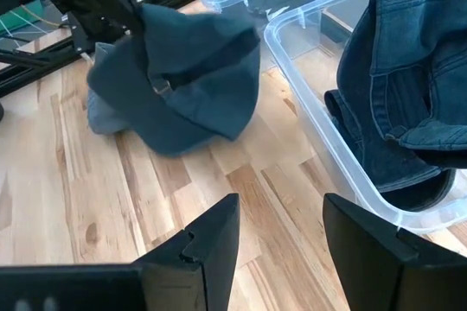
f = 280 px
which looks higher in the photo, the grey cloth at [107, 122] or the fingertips the grey cloth at [107, 122]
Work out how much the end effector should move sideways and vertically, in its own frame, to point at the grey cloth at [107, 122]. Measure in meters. left: 0.248 m, down: 0.047 m
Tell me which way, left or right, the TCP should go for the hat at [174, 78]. left
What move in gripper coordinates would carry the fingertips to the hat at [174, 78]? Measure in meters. left: 0.119 m, up: 0.024 m, forward: 0.268 m
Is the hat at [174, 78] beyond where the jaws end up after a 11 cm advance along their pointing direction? yep
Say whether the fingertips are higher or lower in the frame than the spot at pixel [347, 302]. higher
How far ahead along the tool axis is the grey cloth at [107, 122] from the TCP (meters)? 0.327 m
